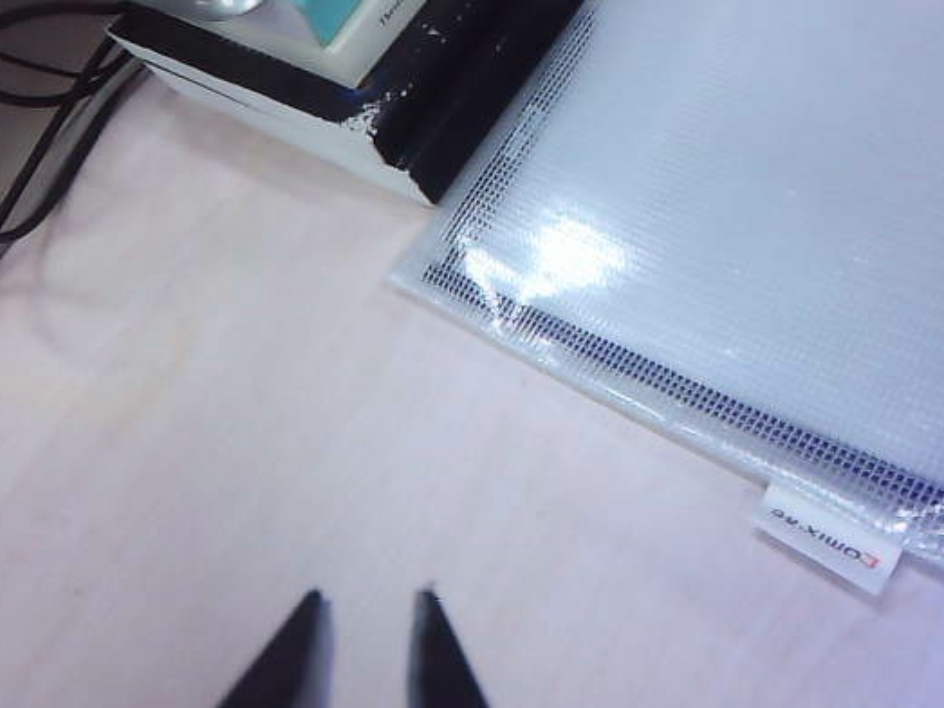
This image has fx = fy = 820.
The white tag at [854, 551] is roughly 1.5 centimeters across.
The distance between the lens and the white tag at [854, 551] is 24.6 centimeters.
